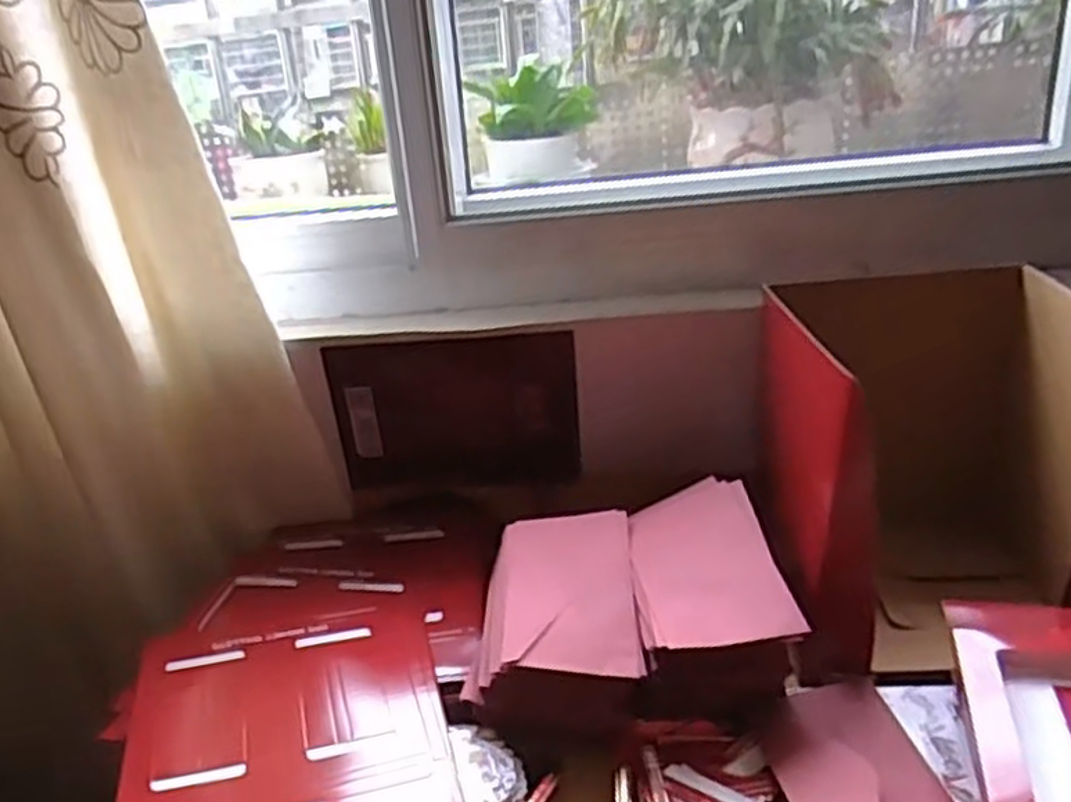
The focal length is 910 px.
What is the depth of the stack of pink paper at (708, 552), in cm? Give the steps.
Opposite edges: (640, 627), (810, 628)
Physical size: about 12.4 cm
Apparent size = sqrt((810 - 640)^2 + (628 - 627)^2) = 170 px
Depth = focal length * physical size / apparent size = 910 * 12.4 / 170 = 66.4 cm
